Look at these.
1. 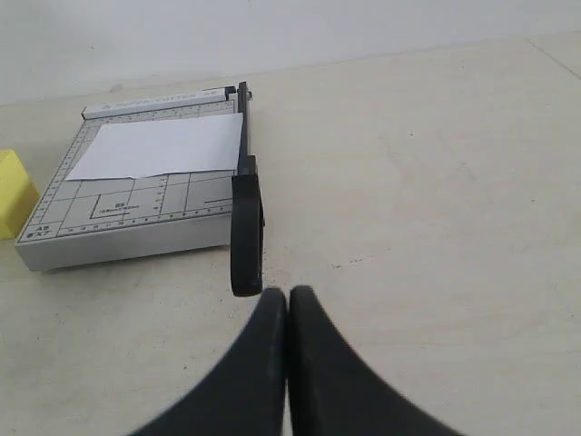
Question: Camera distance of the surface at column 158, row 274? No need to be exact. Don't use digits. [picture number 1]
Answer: thirty-seven centimetres

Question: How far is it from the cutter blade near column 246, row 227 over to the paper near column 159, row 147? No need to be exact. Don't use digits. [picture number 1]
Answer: twenty centimetres

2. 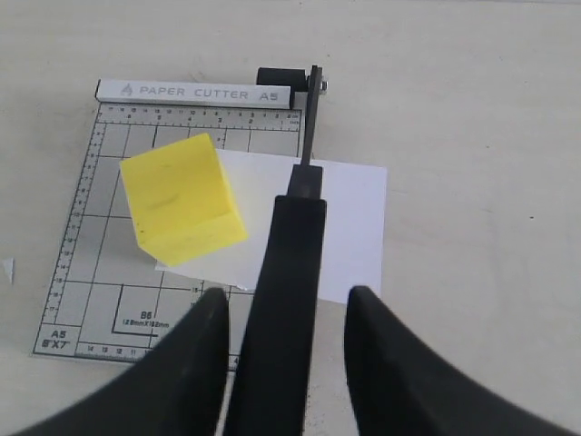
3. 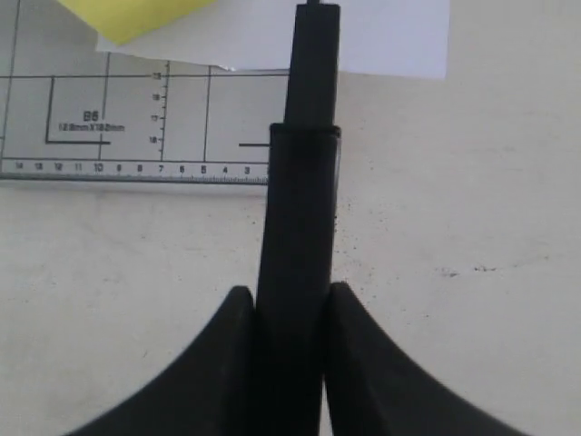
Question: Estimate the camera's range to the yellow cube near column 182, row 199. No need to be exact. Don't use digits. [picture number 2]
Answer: twenty-eight centimetres

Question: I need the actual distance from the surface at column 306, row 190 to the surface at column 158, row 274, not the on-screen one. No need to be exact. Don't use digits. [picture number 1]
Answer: fifteen centimetres

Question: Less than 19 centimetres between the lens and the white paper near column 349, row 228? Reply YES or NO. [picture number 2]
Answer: NO

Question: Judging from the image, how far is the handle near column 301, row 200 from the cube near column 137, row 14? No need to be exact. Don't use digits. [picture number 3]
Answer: fourteen centimetres

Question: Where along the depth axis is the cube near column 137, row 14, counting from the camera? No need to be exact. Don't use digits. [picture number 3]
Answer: twenty centimetres

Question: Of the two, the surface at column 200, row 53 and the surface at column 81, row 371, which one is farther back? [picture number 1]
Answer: the surface at column 200, row 53

